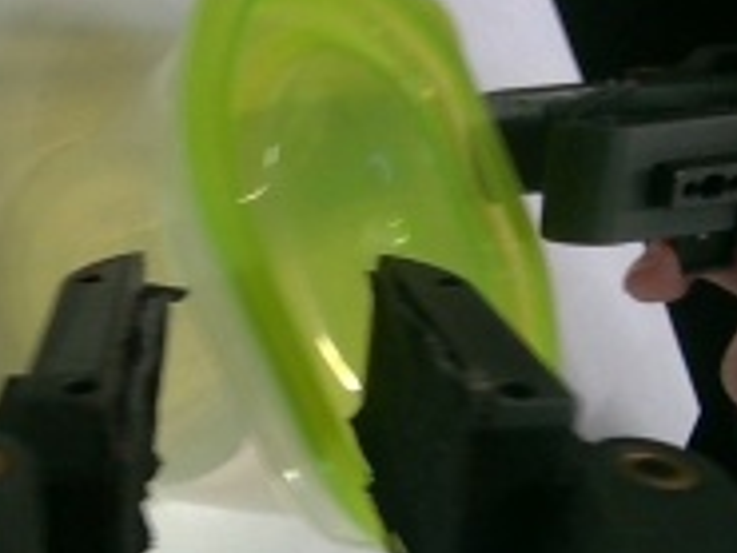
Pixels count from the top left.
What distance separates point (89,161) from point (396,320)? Report lengths in inches. Just the number. -> 3.8
Where along the depth axis is point (396,320), counting from the camera? Report lengths in inches. Just the number. -> 3.8
What is the distance between the camera and point (495,515)? Report lengths in inches. Just the number. -> 3.2
distance camera point (691,105)
Report lengths in inches. Just the number. -> 7.8
I'm checking: point (89,161) further than 9.7 inches from the camera? (yes/no) -> No
Depth order question: does point (45,121) come after point (197,177) going away from the camera? (yes/no) -> Yes
Is point (679,284) more distant from the camera than 6.3 inches? (yes/no) -> Yes
